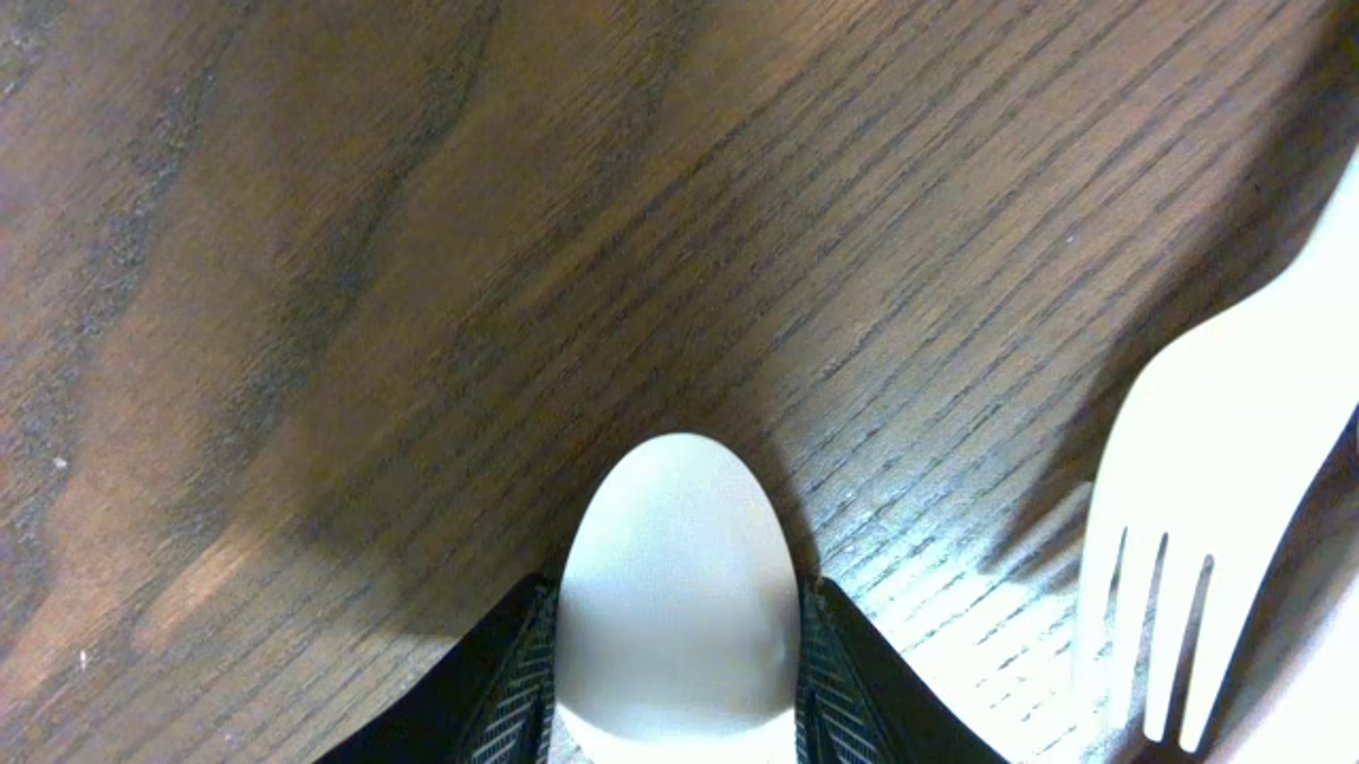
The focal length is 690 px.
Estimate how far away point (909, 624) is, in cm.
9.7
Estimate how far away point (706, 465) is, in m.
0.091
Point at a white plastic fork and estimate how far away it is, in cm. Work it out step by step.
Location: (1239, 406)
Edges: (1130, 394), (1311, 478)
Size in the image = √((1311 - 1130)² + (478 - 394)²) = 200 px
Physical size ≈ 2.6 cm
Distance from the camera = focal length × physical size / size in the image = 690 × 2.6 / 200 = 9.0 cm
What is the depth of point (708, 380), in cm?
9.0
